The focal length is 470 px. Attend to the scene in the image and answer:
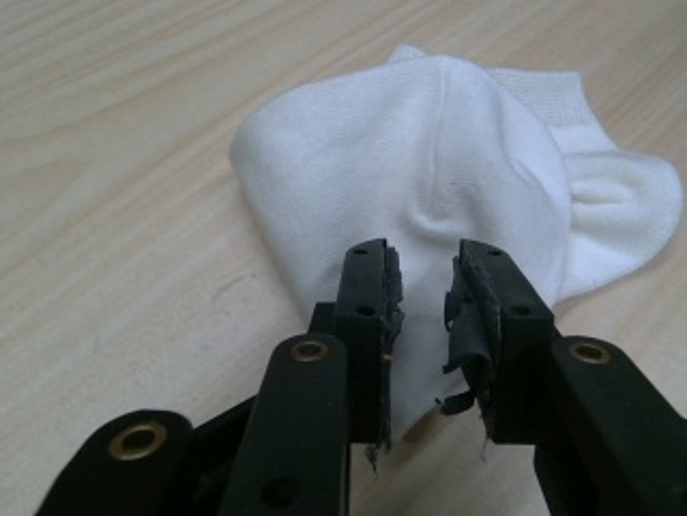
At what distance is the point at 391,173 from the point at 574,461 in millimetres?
65

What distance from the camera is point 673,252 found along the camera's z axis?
0.119 metres

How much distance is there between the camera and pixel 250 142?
102 millimetres

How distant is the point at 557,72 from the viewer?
0.145 meters

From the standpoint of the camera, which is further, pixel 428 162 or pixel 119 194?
pixel 119 194

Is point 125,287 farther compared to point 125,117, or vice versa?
point 125,117

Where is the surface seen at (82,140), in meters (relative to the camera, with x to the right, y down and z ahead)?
(-0.076, -0.034, 0.143)

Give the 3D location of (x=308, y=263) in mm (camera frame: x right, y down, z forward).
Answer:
(-7, 1, 101)

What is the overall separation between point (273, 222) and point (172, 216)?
0.043 m

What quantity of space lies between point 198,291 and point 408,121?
0.066 m

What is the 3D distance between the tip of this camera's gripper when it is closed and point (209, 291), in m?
0.054

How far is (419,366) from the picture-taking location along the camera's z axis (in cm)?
9.5

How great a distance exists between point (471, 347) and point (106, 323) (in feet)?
0.292

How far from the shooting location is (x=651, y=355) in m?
0.109

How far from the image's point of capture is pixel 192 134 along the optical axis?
0.469 feet

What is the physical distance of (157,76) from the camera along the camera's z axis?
154 millimetres

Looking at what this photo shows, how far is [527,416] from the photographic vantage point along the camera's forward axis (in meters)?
0.069

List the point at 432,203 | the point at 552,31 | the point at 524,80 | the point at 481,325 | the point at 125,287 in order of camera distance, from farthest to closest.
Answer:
1. the point at 552,31
2. the point at 524,80
3. the point at 125,287
4. the point at 432,203
5. the point at 481,325

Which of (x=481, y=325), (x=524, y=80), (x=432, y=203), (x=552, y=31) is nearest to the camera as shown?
(x=481, y=325)

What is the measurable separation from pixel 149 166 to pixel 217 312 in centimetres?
5.1

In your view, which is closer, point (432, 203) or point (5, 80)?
point (432, 203)

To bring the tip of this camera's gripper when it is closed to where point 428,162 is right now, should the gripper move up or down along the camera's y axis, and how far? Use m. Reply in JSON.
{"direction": "up", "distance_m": 0.028}

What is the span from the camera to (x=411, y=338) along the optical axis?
98mm

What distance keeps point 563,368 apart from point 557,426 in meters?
0.010

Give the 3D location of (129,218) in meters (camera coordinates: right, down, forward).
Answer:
(-0.057, -0.011, 0.130)

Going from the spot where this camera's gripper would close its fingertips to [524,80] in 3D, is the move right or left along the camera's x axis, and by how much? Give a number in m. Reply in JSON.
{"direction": "right", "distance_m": 0.037}

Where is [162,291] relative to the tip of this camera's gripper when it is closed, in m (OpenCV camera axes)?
(-0.065, 0.001, 0.008)
